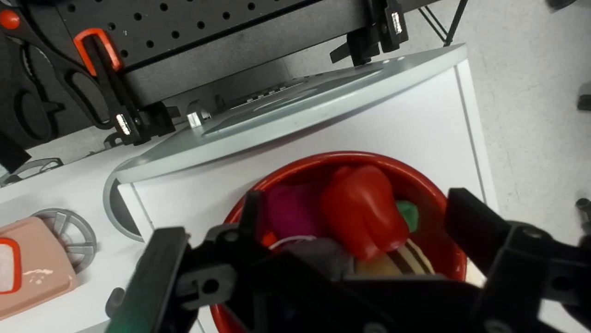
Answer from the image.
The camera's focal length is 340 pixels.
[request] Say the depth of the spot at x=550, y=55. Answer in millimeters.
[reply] 1044
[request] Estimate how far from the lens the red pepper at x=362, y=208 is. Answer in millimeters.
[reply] 176
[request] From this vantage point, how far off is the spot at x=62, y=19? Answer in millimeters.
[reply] 308
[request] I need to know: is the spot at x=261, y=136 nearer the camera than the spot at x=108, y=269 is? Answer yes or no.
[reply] Yes.
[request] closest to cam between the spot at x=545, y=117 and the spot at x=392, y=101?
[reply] spot at x=392, y=101
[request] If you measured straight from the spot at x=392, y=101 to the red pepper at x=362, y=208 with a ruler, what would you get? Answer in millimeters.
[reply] 96
